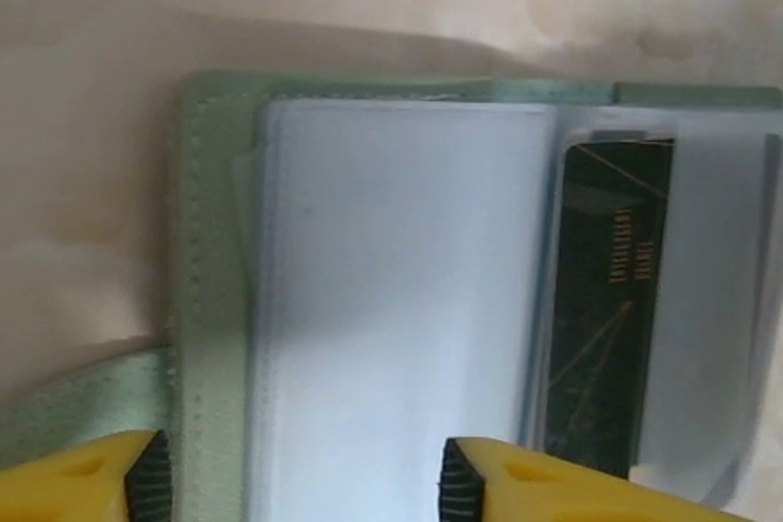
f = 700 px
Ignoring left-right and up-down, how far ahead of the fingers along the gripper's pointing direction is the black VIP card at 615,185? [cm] 5.1
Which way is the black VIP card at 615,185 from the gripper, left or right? right
